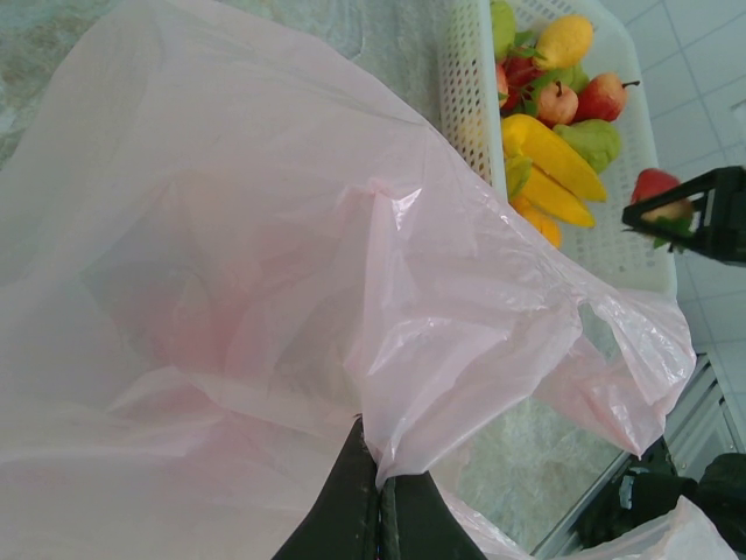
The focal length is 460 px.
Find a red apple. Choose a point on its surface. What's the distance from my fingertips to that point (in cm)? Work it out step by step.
Where the fingertips would meet: at (378, 439), depth ~ 9.6 cm
Red apple: at (602, 99), depth ~ 50.1 cm
Ahead = object depth - fingertip depth = 50.1 - 9.6 = 40.5 cm
Right of the fingertips ~ 25.4 cm
Down from the fingertips ~ -23.5 cm
Total distance = sqrt(ahead**2 + right**2 + down**2) = sqrt(40.5**2 + 25.4**2 + (-23.5)**2) = 53.3 cm
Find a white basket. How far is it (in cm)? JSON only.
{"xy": [620, 257], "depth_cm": 50.3}
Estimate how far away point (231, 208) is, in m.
0.28
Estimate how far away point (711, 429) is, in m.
0.66
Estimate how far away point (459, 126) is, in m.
0.42
